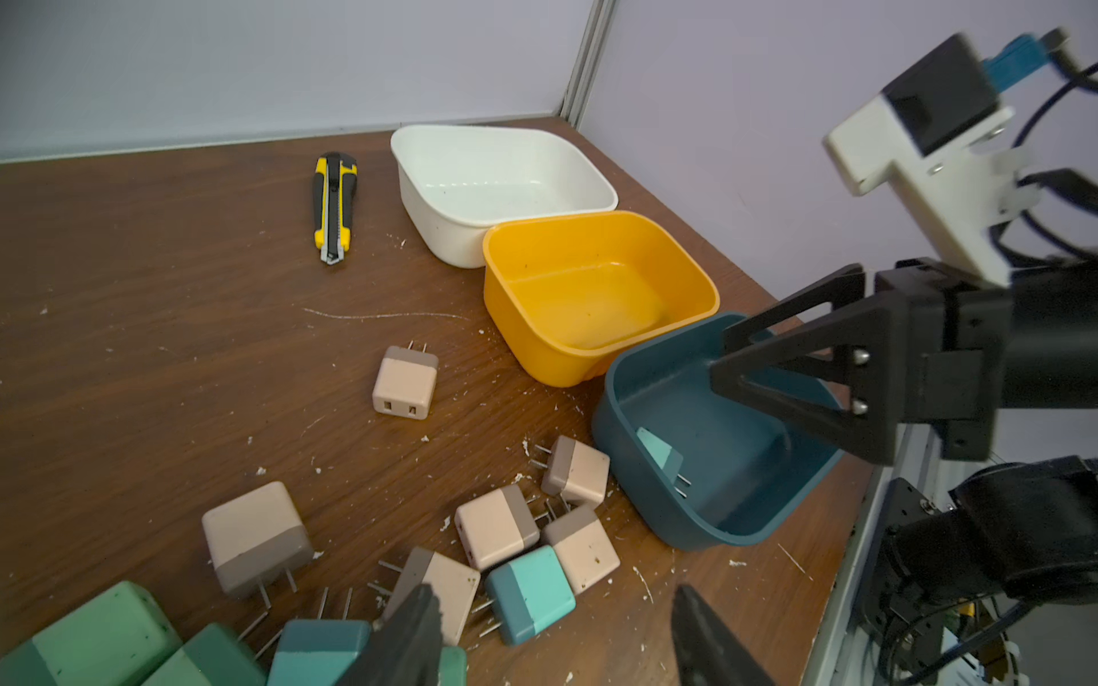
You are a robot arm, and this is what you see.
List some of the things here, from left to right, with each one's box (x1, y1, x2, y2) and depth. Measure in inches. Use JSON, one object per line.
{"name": "beige power adapter", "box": [202, 481, 314, 603], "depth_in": 8.4}
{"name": "yellow black utility knife", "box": [313, 152, 357, 265], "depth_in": 16.2}
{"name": "beige power adapter", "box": [372, 345, 439, 420], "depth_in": 11.6}
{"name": "beige power adapter", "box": [383, 547, 481, 646], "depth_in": 9.0}
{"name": "white plastic bin", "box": [391, 125, 618, 268], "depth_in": 19.5}
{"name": "beige power adapter", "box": [455, 484, 540, 571], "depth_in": 10.0}
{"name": "yellow plastic bin", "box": [483, 212, 719, 387], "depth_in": 17.5}
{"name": "beige power adapter", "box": [541, 436, 610, 507], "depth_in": 11.6}
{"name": "beige power adapter", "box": [542, 504, 620, 596], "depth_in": 10.4}
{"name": "dark blue plastic bin", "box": [592, 313, 841, 550], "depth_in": 15.0}

